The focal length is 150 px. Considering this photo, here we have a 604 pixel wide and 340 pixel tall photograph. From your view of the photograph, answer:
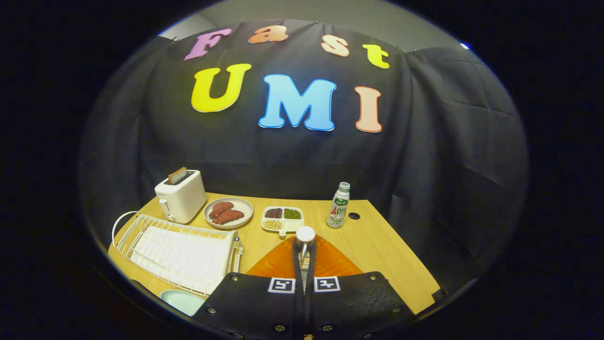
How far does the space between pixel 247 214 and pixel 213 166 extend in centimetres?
33.2

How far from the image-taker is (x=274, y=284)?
0.204 ft

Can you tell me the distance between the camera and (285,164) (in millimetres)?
732

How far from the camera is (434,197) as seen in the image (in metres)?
0.630

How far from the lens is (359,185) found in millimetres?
847

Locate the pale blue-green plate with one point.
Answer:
(181, 301)

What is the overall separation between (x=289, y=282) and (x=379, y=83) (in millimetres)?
988

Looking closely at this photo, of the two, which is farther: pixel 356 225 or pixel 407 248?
pixel 356 225

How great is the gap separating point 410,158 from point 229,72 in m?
1.131

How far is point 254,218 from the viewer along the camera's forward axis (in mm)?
578

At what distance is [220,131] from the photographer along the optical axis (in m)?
0.623

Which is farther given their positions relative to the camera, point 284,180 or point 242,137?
point 284,180

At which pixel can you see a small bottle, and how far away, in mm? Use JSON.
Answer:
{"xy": [339, 206], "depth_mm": 516}

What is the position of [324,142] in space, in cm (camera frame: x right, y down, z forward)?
(8.8, -18.8, 72.9)

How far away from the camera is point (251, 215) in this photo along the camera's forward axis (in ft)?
1.796

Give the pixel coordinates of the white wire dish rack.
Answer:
(179, 252)

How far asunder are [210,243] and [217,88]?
764 millimetres

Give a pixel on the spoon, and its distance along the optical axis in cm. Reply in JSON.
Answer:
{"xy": [305, 234], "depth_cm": 11.6}

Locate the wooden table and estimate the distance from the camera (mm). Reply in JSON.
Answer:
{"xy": [387, 250], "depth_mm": 416}

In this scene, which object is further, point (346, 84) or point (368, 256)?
point (346, 84)

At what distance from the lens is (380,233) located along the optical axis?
530mm

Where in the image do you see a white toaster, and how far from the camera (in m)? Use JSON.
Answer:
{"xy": [180, 195], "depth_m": 0.398}

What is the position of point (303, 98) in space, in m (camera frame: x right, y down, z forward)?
(-0.015, -0.413, 0.638)
